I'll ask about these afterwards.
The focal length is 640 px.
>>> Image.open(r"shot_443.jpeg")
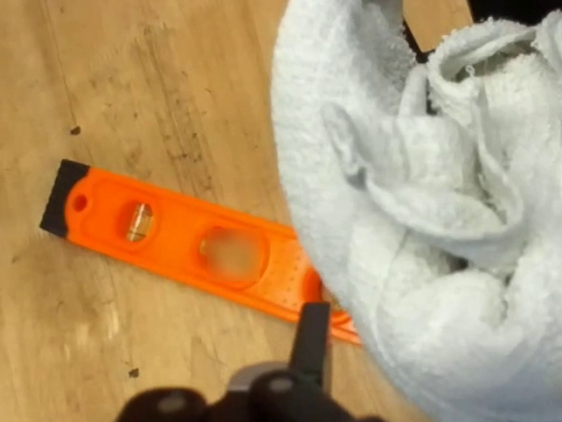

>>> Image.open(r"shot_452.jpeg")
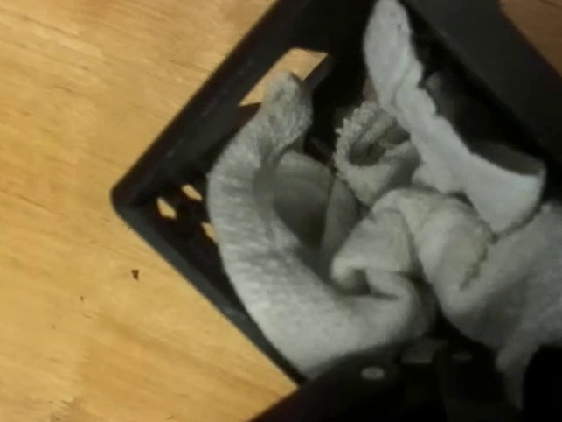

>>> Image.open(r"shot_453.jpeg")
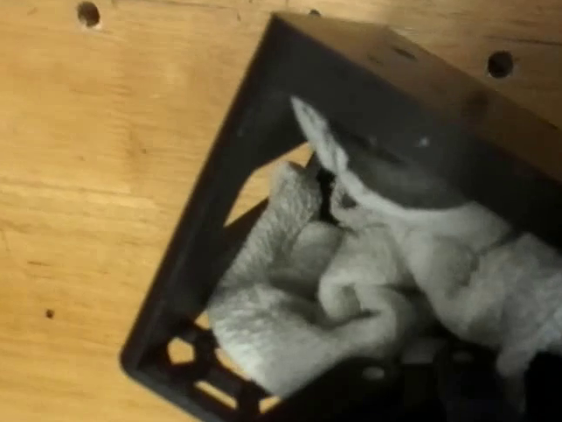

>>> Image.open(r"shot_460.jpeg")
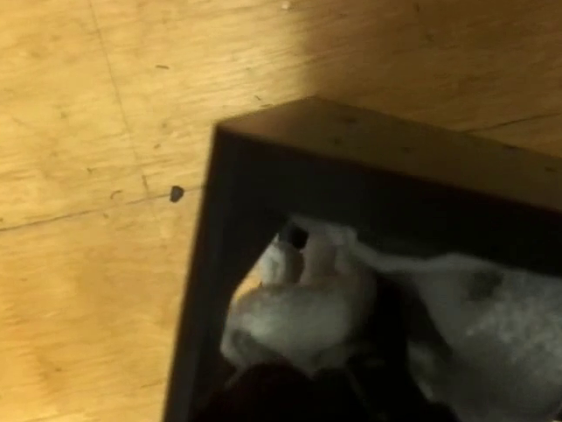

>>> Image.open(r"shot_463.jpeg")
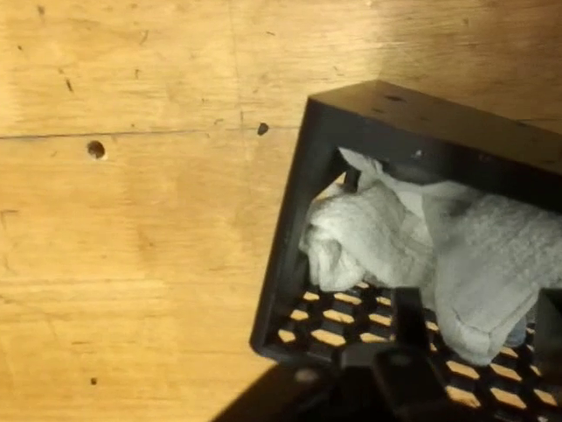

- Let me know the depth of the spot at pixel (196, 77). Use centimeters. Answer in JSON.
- {"estimate_cm": 32.1}
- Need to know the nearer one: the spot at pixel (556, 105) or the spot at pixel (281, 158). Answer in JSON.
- {"estimate": "spot at pixel (556, 105)"}
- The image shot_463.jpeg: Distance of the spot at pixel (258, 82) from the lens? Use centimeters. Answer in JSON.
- {"estimate_cm": 31.2}
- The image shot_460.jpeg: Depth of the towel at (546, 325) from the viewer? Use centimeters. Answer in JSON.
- {"estimate_cm": 13.0}
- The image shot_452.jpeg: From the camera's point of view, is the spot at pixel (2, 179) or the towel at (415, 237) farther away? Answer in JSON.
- {"estimate": "spot at pixel (2, 179)"}
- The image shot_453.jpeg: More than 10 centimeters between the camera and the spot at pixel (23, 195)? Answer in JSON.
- {"estimate": true}
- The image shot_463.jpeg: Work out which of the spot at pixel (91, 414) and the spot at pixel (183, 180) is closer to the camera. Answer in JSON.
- {"estimate": "spot at pixel (183, 180)"}
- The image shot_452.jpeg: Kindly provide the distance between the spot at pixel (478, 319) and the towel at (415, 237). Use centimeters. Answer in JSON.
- {"estimate_cm": 2.4}
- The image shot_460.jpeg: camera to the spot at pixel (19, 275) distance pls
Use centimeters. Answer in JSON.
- {"estimate_cm": 25.8}
